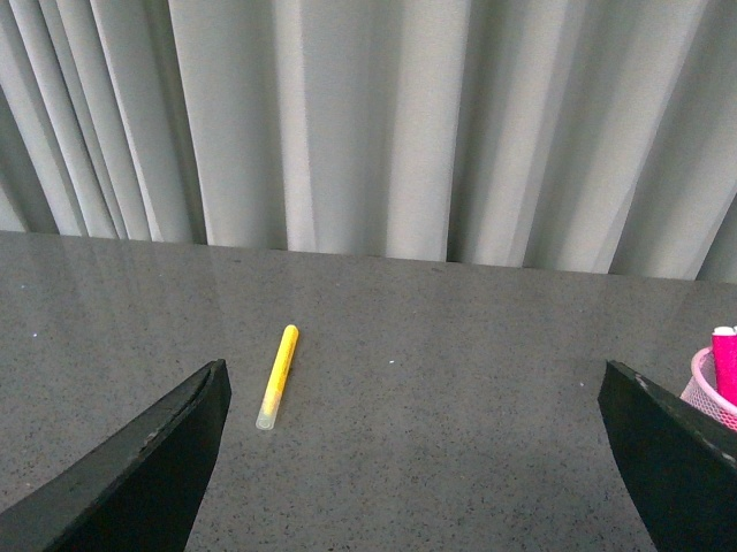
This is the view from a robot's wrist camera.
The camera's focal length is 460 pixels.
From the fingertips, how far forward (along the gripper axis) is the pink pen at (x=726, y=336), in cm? The pink pen at (x=726, y=336): 20.8cm.
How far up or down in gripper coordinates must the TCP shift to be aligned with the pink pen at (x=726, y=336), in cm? The gripper's vertical error to the pink pen at (x=726, y=336), expressed in its own frame, is 14.4cm down.
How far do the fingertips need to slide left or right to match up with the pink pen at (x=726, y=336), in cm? Roughly 26.9cm to the right for the pink pen at (x=726, y=336).
